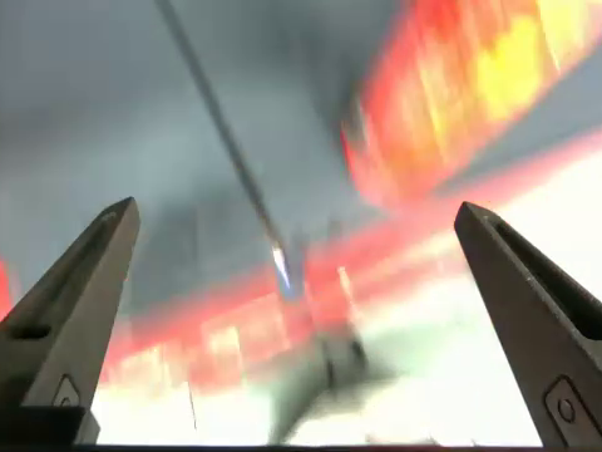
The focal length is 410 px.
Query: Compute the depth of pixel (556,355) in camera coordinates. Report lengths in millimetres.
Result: around 87 millimetres
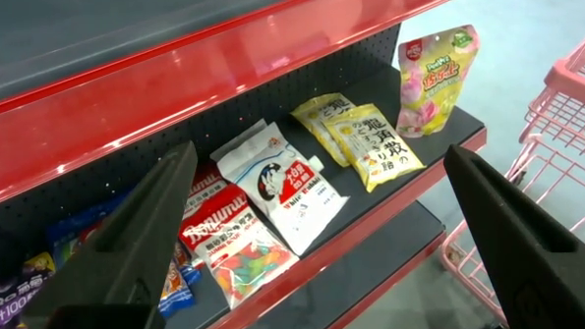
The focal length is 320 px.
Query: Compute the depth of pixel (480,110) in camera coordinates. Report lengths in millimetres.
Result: around 1498 millimetres
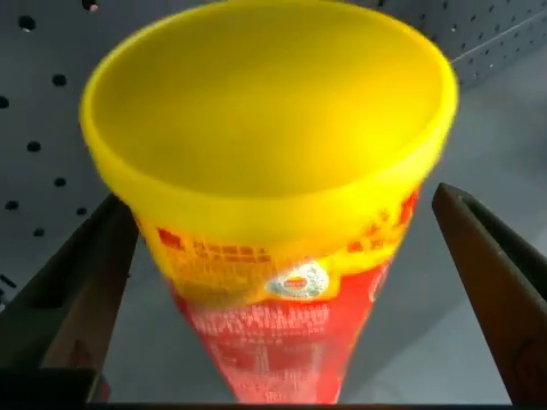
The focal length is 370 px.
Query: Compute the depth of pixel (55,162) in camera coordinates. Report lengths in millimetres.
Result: around 202 millimetres
